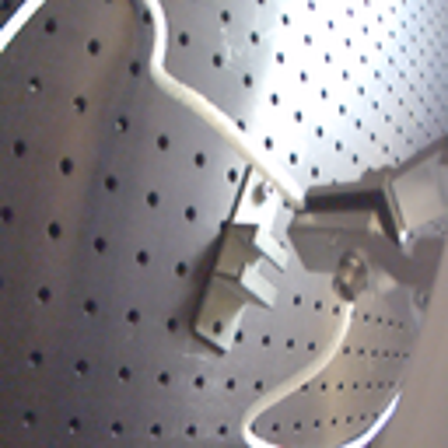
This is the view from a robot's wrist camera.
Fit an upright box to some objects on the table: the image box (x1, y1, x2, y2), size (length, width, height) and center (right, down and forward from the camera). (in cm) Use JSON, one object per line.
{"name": "metal bracket", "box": [196, 172, 287, 350], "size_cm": [8.3, 3.2, 2.8], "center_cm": [1.6, 1.8, 21.8]}

